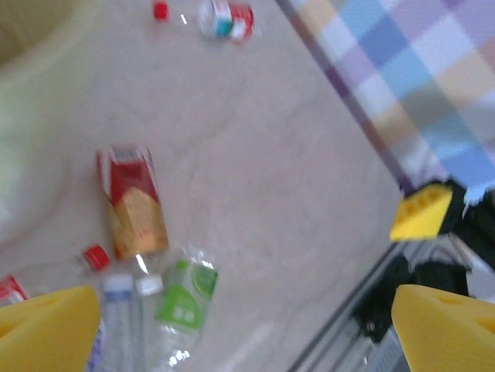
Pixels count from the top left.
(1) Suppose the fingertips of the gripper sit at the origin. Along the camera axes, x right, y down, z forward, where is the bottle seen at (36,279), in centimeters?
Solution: (-23.1, 6.8, 24.3)
